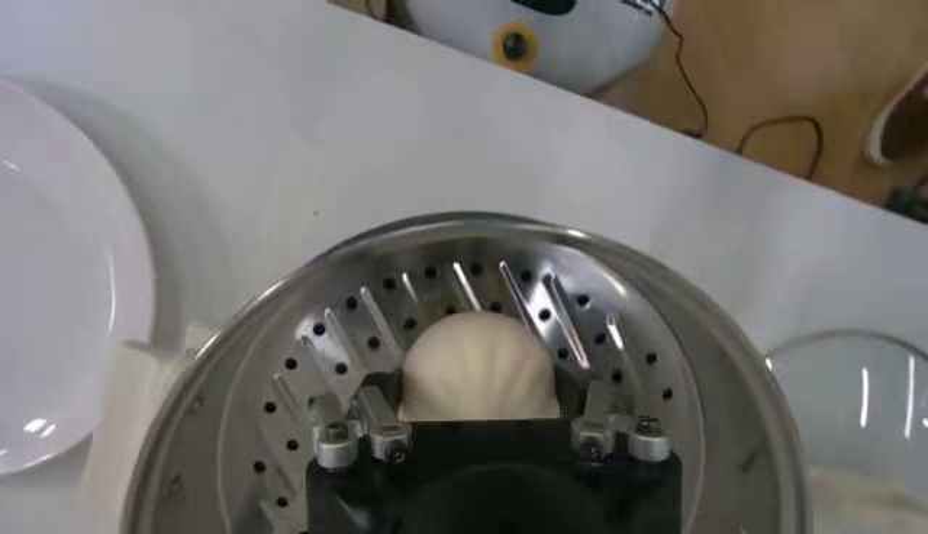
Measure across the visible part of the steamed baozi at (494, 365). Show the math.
Real size ~ 7.4 cm
Opposite edges: (403, 365), (553, 365)
Apparent size = 553 - 403 = 150 px
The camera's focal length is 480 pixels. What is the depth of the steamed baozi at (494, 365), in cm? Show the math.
Depth = focal length * real size / apparent size = 480 * 7.4 / 150 = 23.7 cm
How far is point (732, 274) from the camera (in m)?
0.433
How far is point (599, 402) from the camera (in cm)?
17.7
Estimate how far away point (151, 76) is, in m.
0.369
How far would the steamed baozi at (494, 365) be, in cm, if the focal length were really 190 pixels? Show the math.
Depth = focal length * real size / apparent size = 190 * 7.4 / 150 = 9.4 cm
